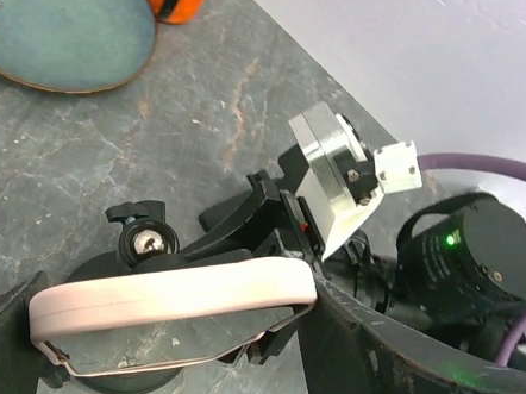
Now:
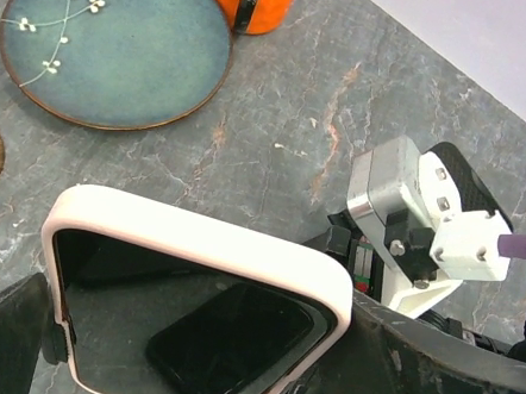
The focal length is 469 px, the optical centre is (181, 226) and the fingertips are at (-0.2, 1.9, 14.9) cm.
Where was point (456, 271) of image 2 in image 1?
[391, 186]
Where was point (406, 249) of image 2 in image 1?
[359, 175]
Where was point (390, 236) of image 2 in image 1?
[345, 168]
